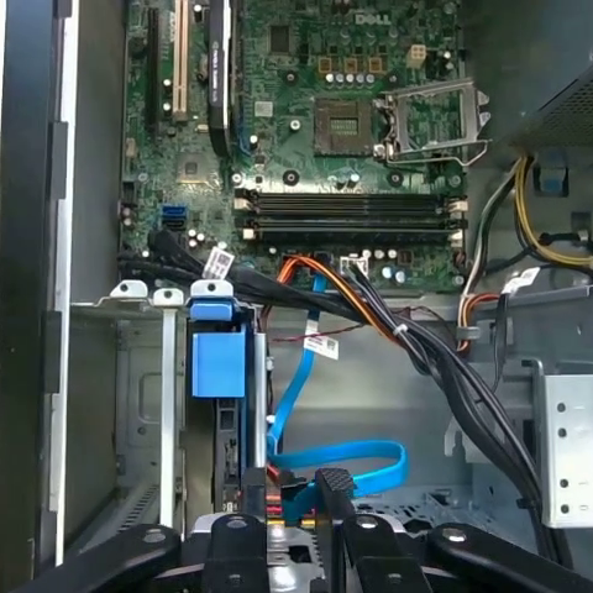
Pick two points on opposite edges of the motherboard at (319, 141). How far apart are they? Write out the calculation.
True size ~ 24.6 cm
Edges: (125, 133), (478, 148)
Size in the image = sqrt((478 - 125)**2 + (148 - 133)**2) = 353 px
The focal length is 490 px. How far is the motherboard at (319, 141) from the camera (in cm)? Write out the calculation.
Distance from the camera = focal length * true size / size in the image = 490 * 24.6 / 353 = 34.1 cm
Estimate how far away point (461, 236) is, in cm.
32.6
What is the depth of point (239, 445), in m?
0.204
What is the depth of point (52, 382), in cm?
18.7
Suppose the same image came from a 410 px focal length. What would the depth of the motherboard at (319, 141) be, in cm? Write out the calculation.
Distance from the camera = focal length * true size / size in the image = 410 * 24.6 / 353 = 28.6 cm
